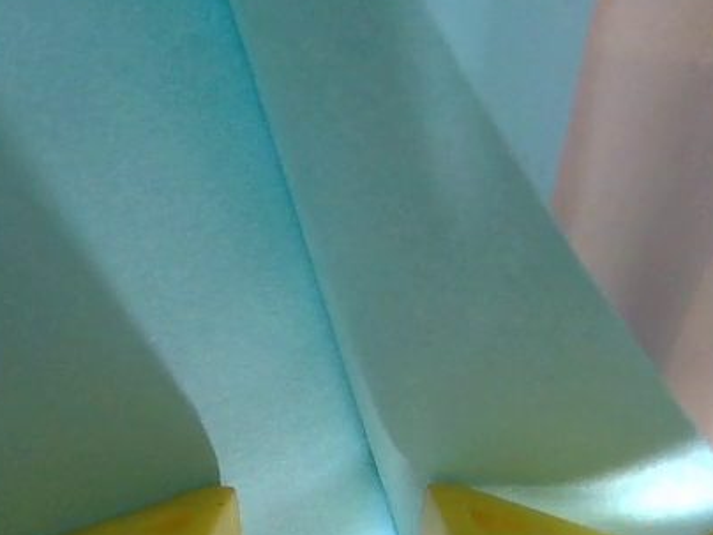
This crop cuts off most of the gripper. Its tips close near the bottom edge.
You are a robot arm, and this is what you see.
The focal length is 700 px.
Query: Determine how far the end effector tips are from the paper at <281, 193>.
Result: Approx. 1.8 in
